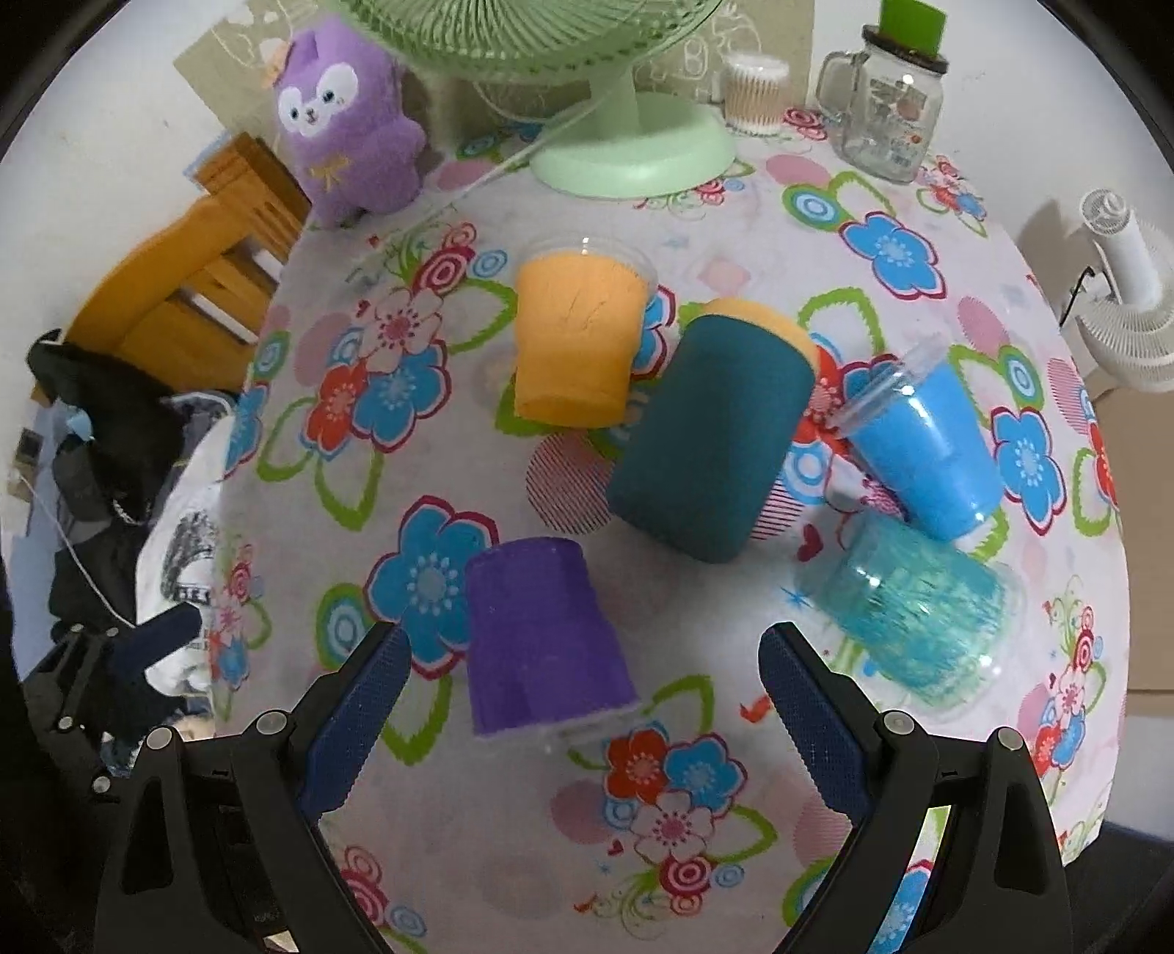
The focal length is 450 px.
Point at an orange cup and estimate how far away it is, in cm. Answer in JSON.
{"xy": [577, 338], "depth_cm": 19.0}
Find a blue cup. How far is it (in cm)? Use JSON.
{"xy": [921, 448], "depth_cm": 15.3}
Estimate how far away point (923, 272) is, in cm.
22.4
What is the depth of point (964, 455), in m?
0.146
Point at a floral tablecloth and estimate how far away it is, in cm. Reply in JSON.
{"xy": [514, 845], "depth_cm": 18.7}
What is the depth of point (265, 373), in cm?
30.5
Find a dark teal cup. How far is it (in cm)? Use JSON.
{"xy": [709, 434], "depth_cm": 17.1}
